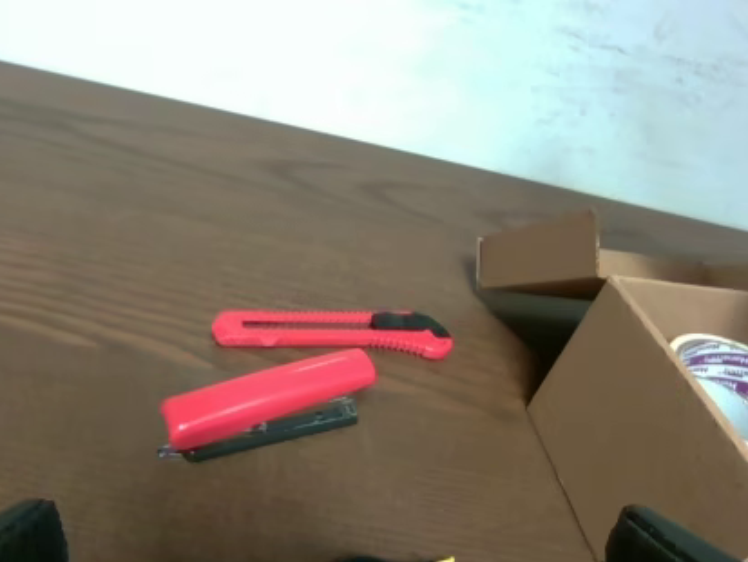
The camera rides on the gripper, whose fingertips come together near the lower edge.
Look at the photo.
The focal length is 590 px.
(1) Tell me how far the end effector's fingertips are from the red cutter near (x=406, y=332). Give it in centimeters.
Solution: 27.2 centimeters away.
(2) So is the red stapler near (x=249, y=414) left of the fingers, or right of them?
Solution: For the red stapler near (x=249, y=414), it's left.
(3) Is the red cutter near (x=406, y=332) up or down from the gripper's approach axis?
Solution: You'd move down.
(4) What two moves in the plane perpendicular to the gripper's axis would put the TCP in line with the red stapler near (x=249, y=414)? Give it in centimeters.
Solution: It's 3.7 centimeters left and 8.0 centimeters down.
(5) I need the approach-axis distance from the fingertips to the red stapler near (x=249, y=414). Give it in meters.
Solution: 0.151 meters forward.
